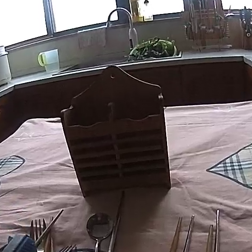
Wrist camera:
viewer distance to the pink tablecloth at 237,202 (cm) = 36.6
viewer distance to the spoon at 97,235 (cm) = 33.5
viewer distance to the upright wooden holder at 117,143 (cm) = 39.9
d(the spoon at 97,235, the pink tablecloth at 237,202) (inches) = 7.5
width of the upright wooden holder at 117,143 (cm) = 14.7
